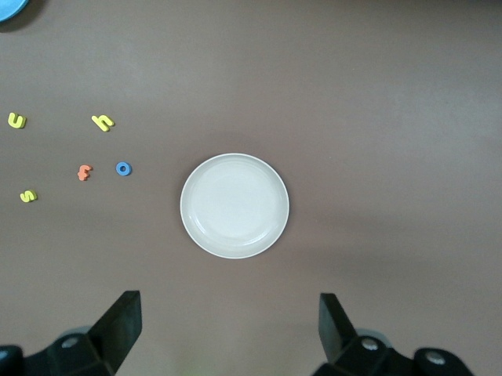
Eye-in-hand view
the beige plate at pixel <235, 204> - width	20 cm
